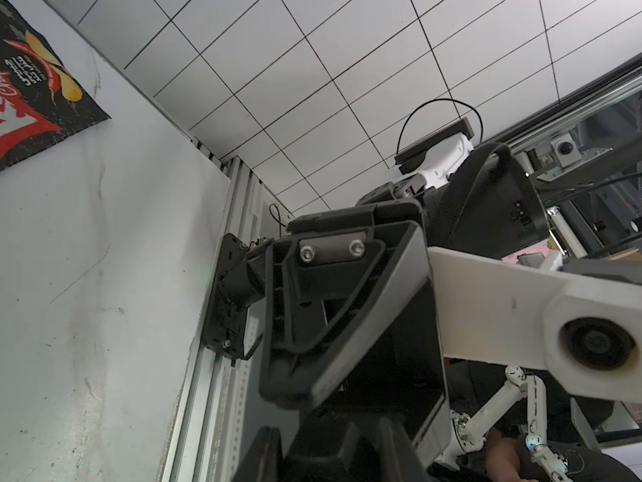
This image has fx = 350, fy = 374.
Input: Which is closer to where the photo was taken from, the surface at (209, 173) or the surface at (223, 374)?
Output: The surface at (223, 374).
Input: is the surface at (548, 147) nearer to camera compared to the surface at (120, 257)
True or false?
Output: False.
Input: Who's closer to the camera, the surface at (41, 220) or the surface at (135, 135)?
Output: The surface at (41, 220).
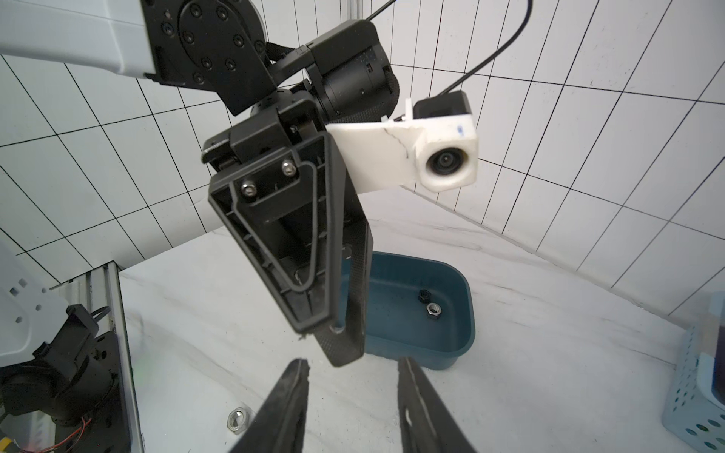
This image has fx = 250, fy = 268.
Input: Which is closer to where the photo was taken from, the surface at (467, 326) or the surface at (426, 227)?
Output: The surface at (467, 326).
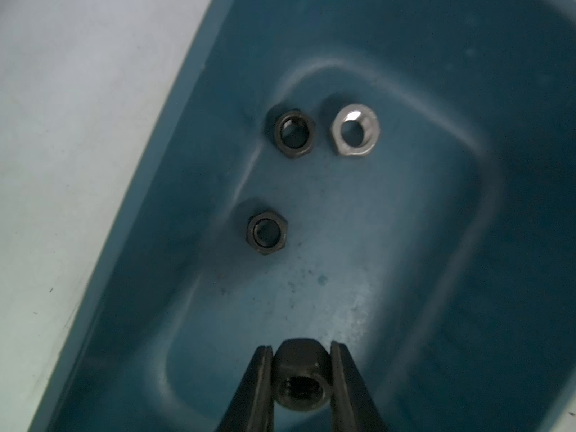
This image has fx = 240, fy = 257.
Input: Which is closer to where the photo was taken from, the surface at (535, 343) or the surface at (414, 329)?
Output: The surface at (535, 343).
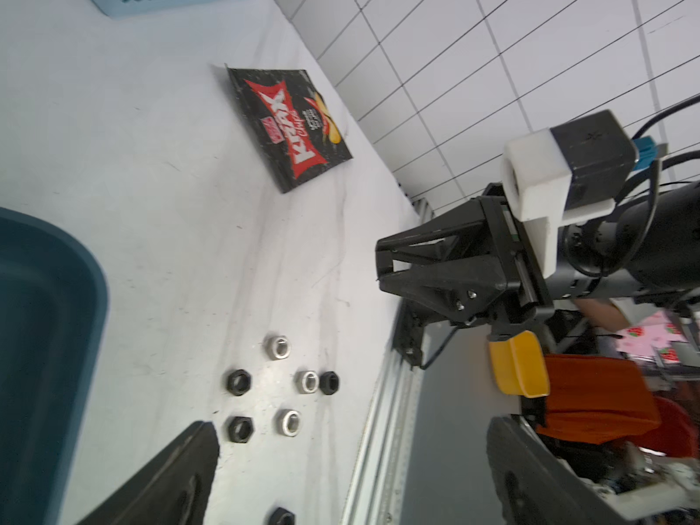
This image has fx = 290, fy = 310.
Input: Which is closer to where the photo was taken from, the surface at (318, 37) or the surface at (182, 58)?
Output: The surface at (182, 58).
